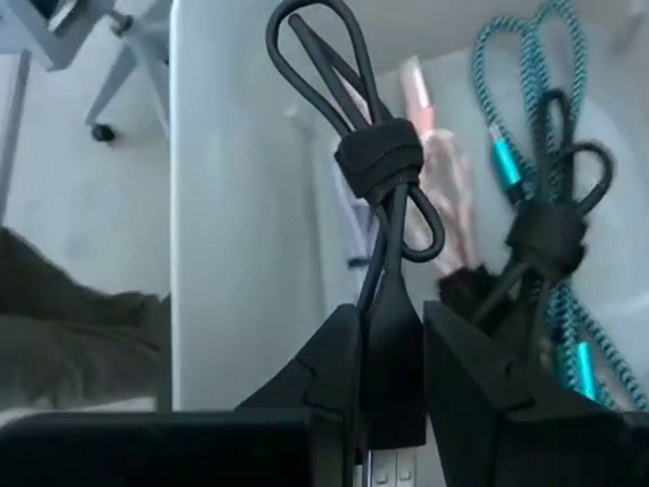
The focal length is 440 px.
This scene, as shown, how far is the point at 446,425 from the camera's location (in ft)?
0.253

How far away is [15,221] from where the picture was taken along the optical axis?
1654 mm

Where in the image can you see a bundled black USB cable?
(369, 163)

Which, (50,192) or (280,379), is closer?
(280,379)

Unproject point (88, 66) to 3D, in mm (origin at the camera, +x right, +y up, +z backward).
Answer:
(-874, 655, -1647)

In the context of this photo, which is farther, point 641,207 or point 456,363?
point 641,207

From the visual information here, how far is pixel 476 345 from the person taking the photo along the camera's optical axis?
3.04 inches

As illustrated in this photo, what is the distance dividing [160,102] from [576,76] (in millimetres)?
1377

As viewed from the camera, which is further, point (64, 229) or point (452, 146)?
point (64, 229)

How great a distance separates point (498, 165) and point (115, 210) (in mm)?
1492

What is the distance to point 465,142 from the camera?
0.159m

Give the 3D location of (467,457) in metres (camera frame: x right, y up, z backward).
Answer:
(0.023, -0.034, -0.068)

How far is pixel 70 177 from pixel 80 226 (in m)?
0.201

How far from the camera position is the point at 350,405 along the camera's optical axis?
0.061 metres

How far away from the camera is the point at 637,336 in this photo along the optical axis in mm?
129

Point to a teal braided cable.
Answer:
(507, 164)

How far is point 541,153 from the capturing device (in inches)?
5.42

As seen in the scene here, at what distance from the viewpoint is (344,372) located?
6.8cm

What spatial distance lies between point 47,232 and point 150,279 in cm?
53.5
